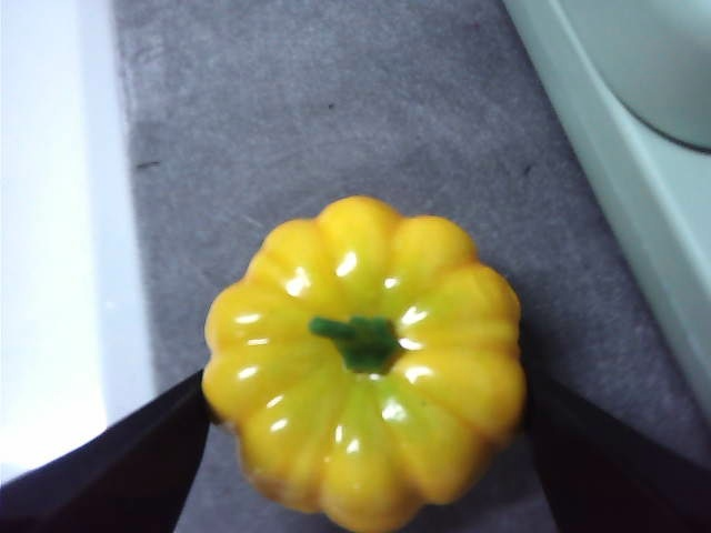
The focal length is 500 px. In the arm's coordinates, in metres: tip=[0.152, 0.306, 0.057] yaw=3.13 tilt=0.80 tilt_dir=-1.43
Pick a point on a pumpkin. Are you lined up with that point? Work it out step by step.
Pumpkin: at (367, 355)
Where the gripper would land if lowered vertically: (368, 385)
Gap right in the picture ≈ 0.003 m
Gap up in the picture ≈ 0.002 m
Picture right, in the arm's axes = (cos(yaw), sin(yaw)) = (cos(3.13), sin(3.13)) = (-1.000, 0.012)
Picture up, in the arm's axes = (-sin(yaw), cos(yaw)) = (-0.012, -1.000)
Move = gap right × picture right + gap up × picture up = 0.003 × (-1.000, 0.012) + 0.002 × (-0.012, -1.000) = (-0.003, -0.002) m
Goal = tip + move = (0.152, 0.306) + (-0.003, -0.002) = (0.149, 0.304) m
Length of the move = √((-0.003)² + (-0.002)²) = 0.004 m
Lined up (within 0.02 m)? 0.004 < 0.02, so yes
